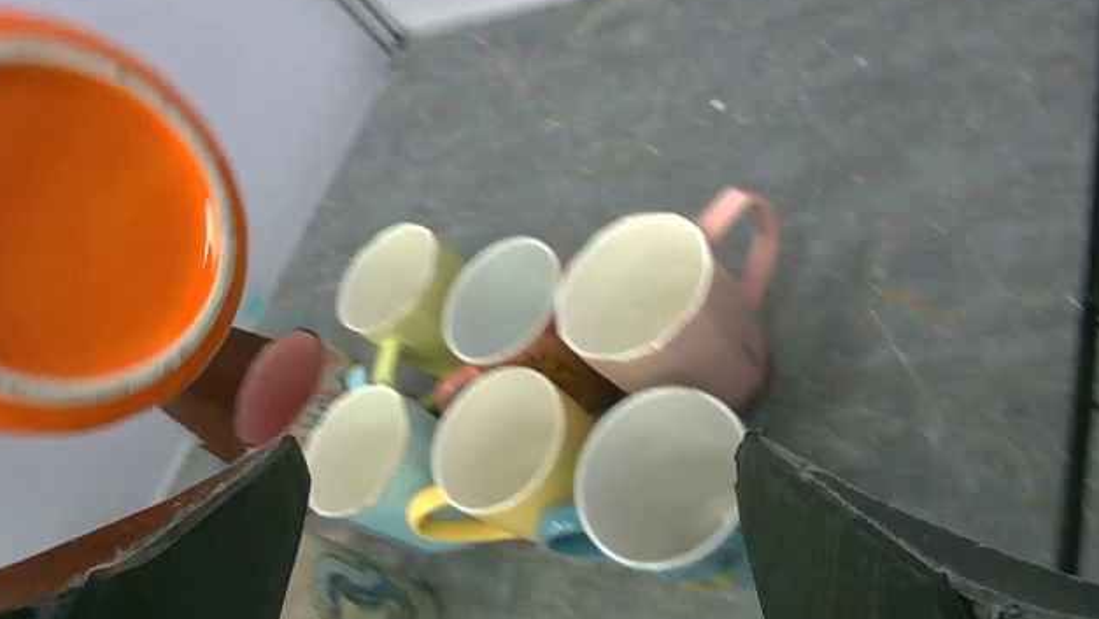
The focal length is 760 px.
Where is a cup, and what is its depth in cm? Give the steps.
Location: (658, 463)
Edge pixels: (656, 388), (665, 577)
Apparent size = √((665 − 656)² + (577 − 388)²) = 189 px
True size ≈ 8.4 cm
Depth = focal length × true size ÷ apparent size = 760 × 8.4 ÷ 189 = 33.8 cm
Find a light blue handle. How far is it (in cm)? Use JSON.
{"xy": [560, 519], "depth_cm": 35.9}
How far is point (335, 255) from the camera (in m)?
0.765
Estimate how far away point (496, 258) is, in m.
0.455
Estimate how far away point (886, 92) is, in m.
0.468
